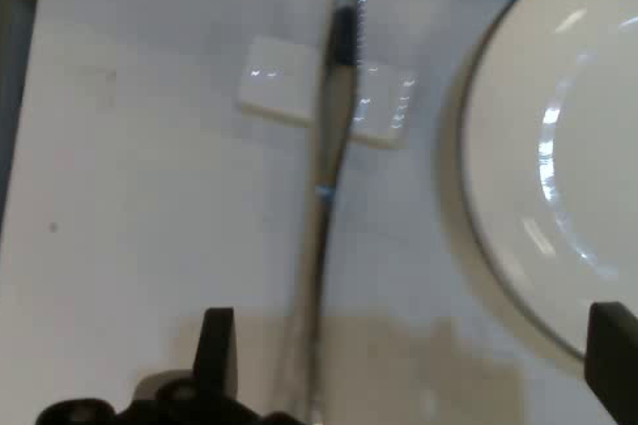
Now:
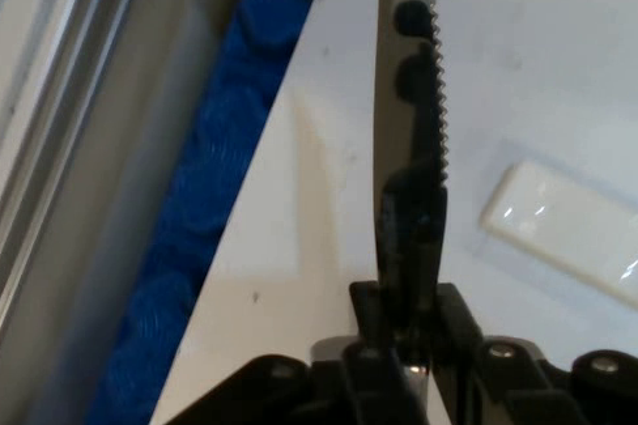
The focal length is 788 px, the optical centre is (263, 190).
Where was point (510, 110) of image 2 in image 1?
out of view
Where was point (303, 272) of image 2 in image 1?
[91, 194]
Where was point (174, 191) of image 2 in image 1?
hidden
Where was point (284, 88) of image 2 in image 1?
[38, 23]
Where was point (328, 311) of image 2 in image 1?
[121, 225]
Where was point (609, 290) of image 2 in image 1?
[358, 141]
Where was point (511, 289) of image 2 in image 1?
[277, 162]
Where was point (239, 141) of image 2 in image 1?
hidden
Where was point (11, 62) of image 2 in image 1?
out of view
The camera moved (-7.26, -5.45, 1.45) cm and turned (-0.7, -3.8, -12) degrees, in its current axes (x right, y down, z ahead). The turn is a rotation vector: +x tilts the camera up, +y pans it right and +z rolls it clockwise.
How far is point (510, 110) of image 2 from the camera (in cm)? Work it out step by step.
In image 1: out of view, so can't triangulate
Depth by eye ≈ 34.3 cm
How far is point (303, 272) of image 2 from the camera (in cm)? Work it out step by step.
In image 1: (91, 194)
Lens distortion: small
Without the rotation = (91, 194) rotated by (0.7, 3.8, 12) degrees = (149, 154)
Disparity in x = 149 − 303 = -154 px
Pixels from centre = 149 − 263 = -114 px
Depth = (focal length × move right − pixels from centre × move ahead) ÷ disparity = (788 × (-7.26) − (-114) × 1.45) ÷ (-154) = (-5720.88 − (-165.3)) ÷ (-154) = -5555.58 ÷ (-154) = 36.1 cm
